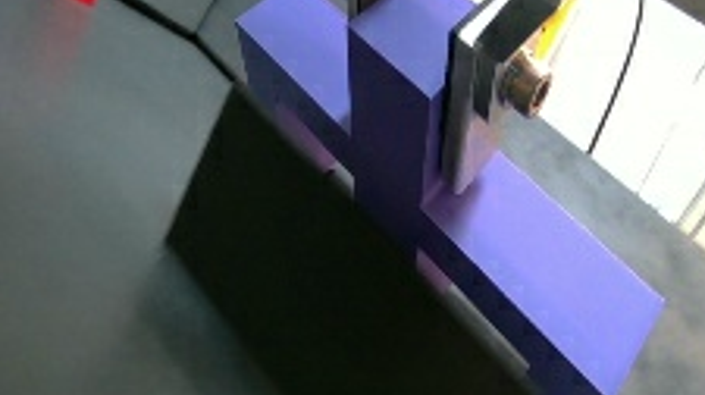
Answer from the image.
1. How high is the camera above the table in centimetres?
approximately 7.4 cm
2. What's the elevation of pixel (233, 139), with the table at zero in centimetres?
approximately 3.7 cm
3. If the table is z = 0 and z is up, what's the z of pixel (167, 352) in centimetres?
approximately 0.0 cm
